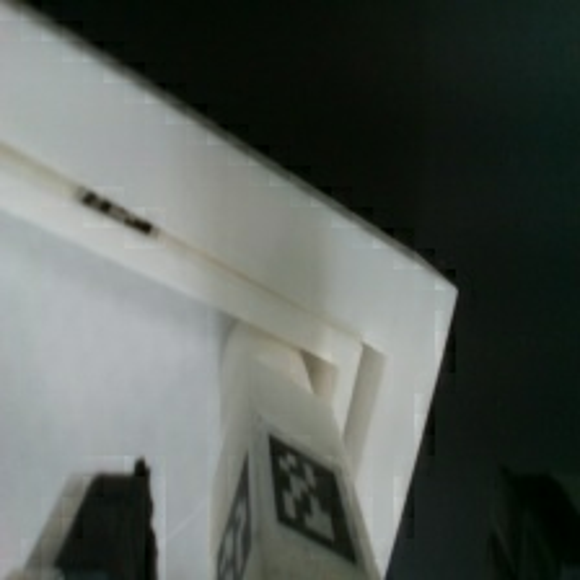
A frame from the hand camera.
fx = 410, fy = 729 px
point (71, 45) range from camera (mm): 111
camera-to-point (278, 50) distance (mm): 147
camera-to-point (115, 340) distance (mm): 152
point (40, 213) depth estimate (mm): 118
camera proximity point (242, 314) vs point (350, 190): point (242, 314)
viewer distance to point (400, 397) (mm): 148
